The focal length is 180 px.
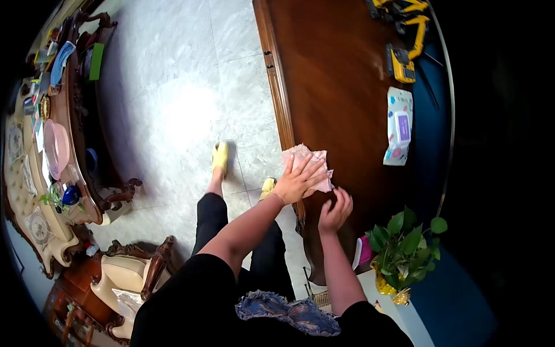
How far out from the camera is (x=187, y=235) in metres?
1.18

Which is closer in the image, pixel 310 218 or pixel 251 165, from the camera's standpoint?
pixel 310 218

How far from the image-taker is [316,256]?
639 millimetres

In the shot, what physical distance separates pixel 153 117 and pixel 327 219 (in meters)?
1.10

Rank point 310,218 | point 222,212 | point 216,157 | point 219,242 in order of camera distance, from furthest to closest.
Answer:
point 216,157 → point 222,212 → point 310,218 → point 219,242

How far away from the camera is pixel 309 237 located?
626mm

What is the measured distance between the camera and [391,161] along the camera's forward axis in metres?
0.51

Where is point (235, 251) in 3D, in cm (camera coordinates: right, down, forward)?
(-8.3, 16.8, 34.3)

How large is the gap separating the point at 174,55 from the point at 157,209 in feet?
3.50

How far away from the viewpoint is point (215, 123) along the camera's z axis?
3.142ft

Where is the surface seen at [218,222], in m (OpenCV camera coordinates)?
(-0.213, 0.194, 0.636)

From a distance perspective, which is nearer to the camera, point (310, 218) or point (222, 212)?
point (310, 218)

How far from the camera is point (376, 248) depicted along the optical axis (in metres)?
0.43

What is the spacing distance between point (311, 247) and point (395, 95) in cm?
62.7

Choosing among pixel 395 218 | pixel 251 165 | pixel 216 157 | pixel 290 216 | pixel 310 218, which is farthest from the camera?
pixel 290 216

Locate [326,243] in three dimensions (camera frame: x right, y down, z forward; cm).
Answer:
(15.6, 21.5, 48.8)

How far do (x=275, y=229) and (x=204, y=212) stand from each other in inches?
12.12

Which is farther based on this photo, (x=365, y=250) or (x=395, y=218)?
(x=365, y=250)

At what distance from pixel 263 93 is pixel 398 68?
2.337ft

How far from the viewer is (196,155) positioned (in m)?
1.00

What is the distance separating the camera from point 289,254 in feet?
4.39

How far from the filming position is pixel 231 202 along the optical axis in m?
1.12

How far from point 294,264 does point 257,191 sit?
761 millimetres
